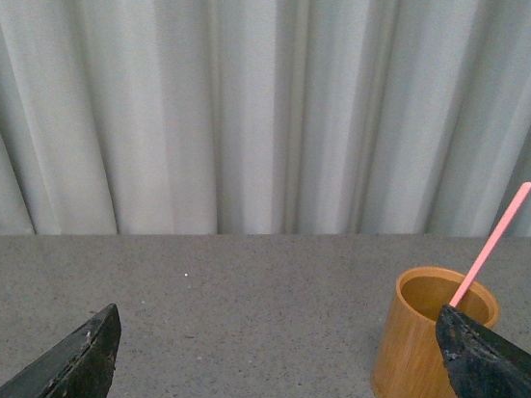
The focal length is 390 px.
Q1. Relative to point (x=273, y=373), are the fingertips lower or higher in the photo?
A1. The fingertips are higher in the photo.

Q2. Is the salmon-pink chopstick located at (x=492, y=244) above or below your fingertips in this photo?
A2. The salmon-pink chopstick located at (x=492, y=244) appears above the fingertips in the photo.

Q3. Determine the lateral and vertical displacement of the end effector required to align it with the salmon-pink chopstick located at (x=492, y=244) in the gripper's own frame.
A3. Aligning the claw with the salmon-pink chopstick located at (x=492, y=244) in gripper coordinates takes 21.1cm right and 10.8cm down.

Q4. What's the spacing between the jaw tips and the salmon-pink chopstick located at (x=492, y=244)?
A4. The fingertips are 31.3cm from the salmon-pink chopstick located at (x=492, y=244).

